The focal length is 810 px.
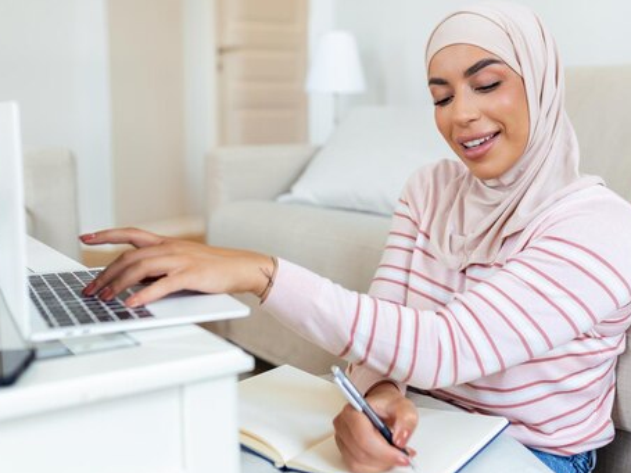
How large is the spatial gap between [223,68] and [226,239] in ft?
8.02

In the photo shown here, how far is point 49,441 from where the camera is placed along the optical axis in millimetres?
507

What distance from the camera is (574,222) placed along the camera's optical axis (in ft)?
2.85

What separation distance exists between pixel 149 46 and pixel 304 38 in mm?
927

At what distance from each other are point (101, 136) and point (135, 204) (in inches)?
24.6

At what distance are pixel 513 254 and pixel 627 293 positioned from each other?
0.12 m

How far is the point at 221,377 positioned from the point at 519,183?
0.55 m

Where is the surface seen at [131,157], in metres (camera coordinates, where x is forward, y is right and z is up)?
(4.30, -0.98, 0.42)

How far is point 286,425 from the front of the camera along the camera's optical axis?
858 mm

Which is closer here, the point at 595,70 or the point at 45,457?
the point at 45,457

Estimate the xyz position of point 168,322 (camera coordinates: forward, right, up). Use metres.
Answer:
(0.62, -0.11, -0.07)

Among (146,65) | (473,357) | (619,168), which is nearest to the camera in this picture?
(473,357)

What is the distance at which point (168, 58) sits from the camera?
14.6ft

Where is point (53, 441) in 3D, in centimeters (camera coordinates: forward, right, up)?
(51, -16, -13)

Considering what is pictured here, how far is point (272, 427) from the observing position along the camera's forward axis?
843 mm

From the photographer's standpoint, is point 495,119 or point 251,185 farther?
point 251,185

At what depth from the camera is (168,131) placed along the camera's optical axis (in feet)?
14.9

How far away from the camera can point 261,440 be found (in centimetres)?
82

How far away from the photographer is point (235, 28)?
438 centimetres

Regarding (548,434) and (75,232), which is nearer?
(548,434)

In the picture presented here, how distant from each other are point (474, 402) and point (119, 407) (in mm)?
538

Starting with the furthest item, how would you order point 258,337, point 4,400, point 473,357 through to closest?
point 258,337 → point 473,357 → point 4,400

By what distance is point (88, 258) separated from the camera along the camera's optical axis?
11.8ft
